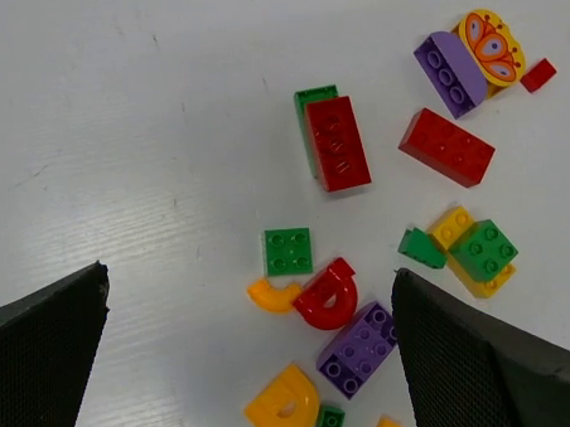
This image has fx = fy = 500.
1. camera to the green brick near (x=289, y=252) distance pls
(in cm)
34.1
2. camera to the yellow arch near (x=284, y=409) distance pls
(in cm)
34.2
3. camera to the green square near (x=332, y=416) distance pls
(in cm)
34.2
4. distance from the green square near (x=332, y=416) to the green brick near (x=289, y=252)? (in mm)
118
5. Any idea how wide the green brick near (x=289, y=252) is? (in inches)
1.2
